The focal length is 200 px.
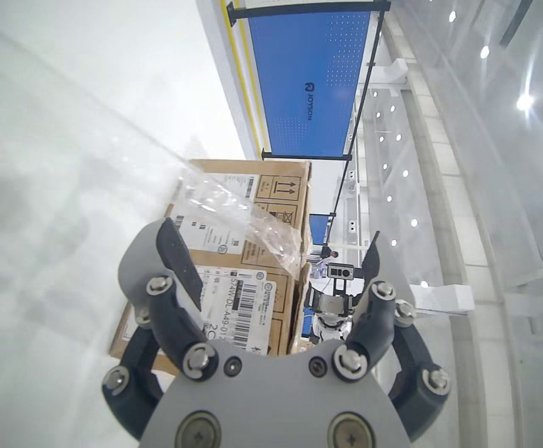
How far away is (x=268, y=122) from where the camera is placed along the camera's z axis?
2.30 metres

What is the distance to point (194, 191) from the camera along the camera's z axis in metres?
0.25

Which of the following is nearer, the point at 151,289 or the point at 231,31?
the point at 151,289

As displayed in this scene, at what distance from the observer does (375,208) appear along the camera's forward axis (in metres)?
7.45

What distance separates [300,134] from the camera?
7.753ft

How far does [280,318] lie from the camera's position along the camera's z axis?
0.560 ft

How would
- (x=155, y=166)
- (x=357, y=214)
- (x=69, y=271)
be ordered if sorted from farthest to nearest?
(x=357, y=214), (x=155, y=166), (x=69, y=271)

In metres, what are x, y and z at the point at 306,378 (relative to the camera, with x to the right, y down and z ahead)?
(0.009, 0.047, 0.060)

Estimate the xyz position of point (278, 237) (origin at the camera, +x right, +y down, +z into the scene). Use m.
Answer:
(0.002, 0.014, 0.204)

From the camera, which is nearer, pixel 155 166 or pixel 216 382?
pixel 216 382

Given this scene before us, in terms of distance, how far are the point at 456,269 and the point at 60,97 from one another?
802.3 cm

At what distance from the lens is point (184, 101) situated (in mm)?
253

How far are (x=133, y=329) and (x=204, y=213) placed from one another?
0.430 feet

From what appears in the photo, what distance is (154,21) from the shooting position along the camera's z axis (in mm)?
189

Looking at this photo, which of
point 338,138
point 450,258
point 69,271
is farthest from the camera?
point 450,258

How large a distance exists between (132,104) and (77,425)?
11.41 inches

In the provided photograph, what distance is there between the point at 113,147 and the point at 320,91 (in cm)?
220.0

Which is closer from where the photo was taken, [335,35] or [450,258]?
[335,35]

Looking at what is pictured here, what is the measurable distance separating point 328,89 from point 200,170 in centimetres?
211.1

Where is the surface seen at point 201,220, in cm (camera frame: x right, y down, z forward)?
(-8.4, -0.4, 22.6)

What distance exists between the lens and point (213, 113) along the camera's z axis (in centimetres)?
32.2

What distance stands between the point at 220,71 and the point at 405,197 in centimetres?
723.8

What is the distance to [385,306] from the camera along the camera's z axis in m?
0.07
